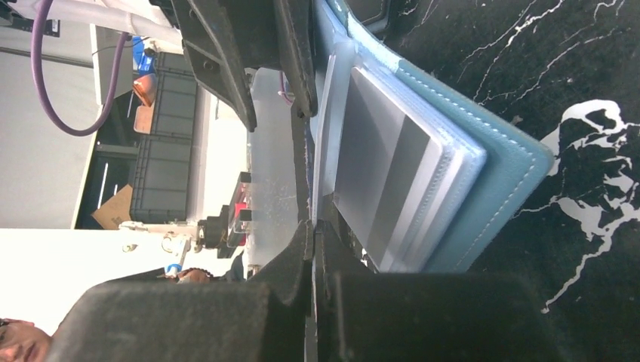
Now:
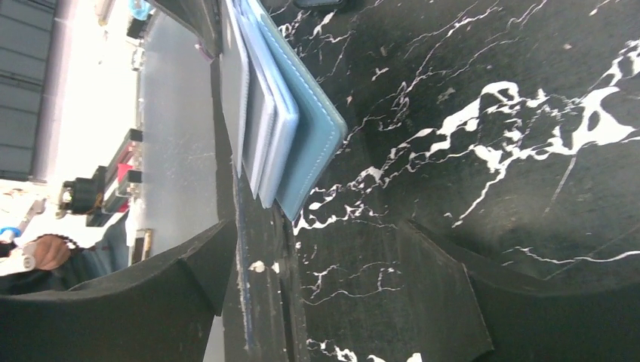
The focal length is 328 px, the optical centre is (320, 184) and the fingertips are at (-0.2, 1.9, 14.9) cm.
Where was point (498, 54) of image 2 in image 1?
[582, 60]
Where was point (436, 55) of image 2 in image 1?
[495, 73]
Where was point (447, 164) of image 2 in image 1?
[520, 222]
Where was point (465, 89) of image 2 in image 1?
[537, 116]
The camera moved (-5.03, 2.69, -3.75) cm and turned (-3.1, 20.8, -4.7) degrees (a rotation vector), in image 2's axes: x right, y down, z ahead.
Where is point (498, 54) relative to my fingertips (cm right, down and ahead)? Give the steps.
Same point in image 1: (582, 60)
Lens distortion: small
Corrected for the turn = (582, 60) rotated by (3.1, -20.8, 4.7) degrees = (436, 78)
Parallax in x = 436 - 498 = -62 px
Pixels from centre = 436 - 320 = 116 px
Depth = (focal length * move right - pixels from centre * move ahead) / parallax = (328 * (-5.03) - 116 * (-3.75)) / (-62) = (-1649.84 - (-435)) / (-62) = -1214.84 / (-62) = 19.6 cm
Right of the camera = (x - centre x) * depth / focal length = (498 - 320) * 19.6 / 328 = 10.6 cm
Down from the camera = (y - centre y) * depth / focal length = (54 - 184) * 19.6 / 328 = -7.8 cm
Offset = (right, down, depth) - fingertips = (10.6, -7.8, 19.6) - (-0.2, 1.9, 14.9) = (10.8, -9.7, 4.7) cm
Between the fingers? no
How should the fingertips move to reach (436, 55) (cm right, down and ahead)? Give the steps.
Same point in image 1: (495, 73)
Lens distortion: small
Corrected for the turn = (495, 73) rotated by (3.1, -20.8, 4.7) degrees = (372, 76)
Parallax in x = 372 - 436 = -64 px
Pixels from centre = 372 - 320 = 52 px
Depth = (focal length * move right - pixels from centre * move ahead) / parallax = (328 * (-5.03) - 52 * (-3.75)) / (-64) = (-1649.84 - (-195)) / (-64) = -1454.84 / (-64) = 22.7 cm
Right of the camera = (x - centre x) * depth / focal length = (436 - 320) * 22.7 / 328 = 8.0 cm
Down from the camera = (y - centre y) * depth / focal length = (55 - 184) * 22.7 / 328 = -8.9 cm
Offset = (right, down, depth) - fingertips = (8.0, -8.9, 22.7) - (-0.2, 1.9, 14.9) = (8.2, -10.8, 7.8) cm
Between the fingers? no
